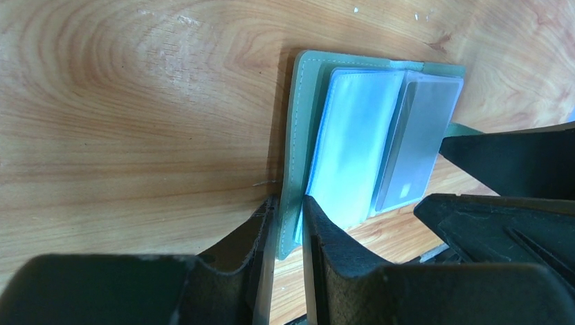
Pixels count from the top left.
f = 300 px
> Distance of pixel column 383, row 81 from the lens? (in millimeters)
151 mm
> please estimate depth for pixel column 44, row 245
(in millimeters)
97 mm
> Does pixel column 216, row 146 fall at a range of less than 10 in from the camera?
yes
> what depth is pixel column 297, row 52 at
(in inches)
4.9 in
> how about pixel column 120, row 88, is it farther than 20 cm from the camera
no
